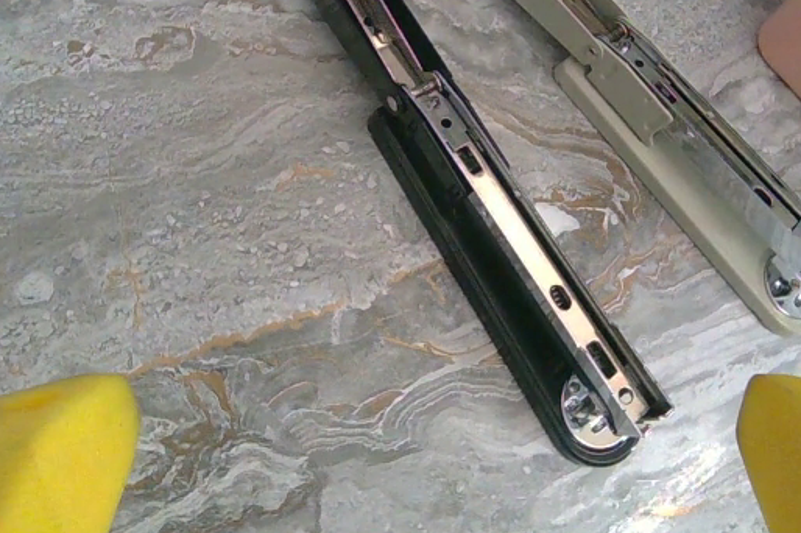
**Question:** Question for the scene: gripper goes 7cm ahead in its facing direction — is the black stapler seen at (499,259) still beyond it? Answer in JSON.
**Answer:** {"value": true}

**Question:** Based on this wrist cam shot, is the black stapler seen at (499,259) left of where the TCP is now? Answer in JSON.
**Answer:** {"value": false}

